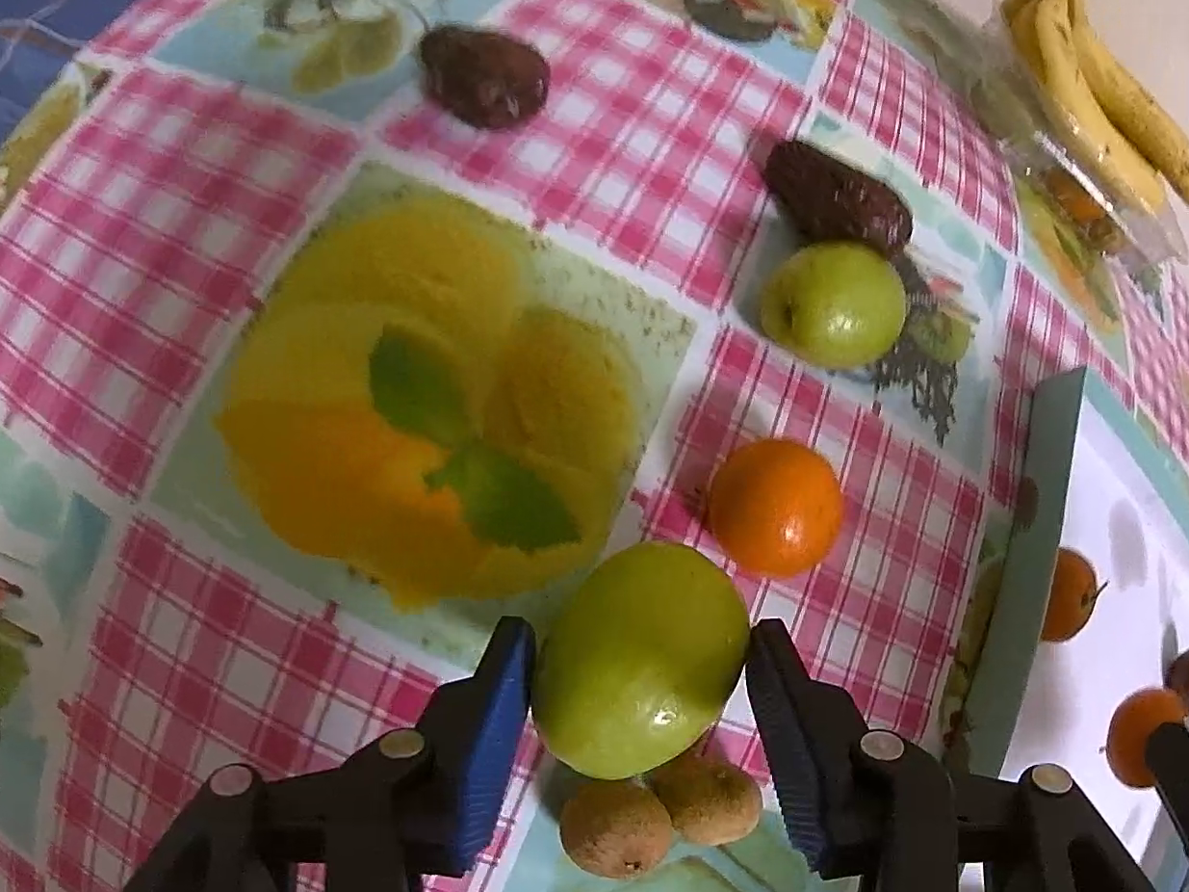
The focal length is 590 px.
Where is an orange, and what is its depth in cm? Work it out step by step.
Position in the image: (776, 499)
Edge pixels: (759, 572), (792, 440)
Apparent size = sqrt((792 - 759)^2 + (572 - 440)^2) = 136 px
True size: about 3.3 cm
Depth = focal length * true size / apparent size = 590 * 3.3 / 136 = 14.3 cm
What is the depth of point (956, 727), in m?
0.174
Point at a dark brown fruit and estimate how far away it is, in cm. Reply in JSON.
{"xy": [487, 78], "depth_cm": 13.3}
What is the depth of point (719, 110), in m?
0.189
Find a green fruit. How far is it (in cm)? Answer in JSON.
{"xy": [636, 669], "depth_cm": 9.9}
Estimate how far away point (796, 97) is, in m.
0.201
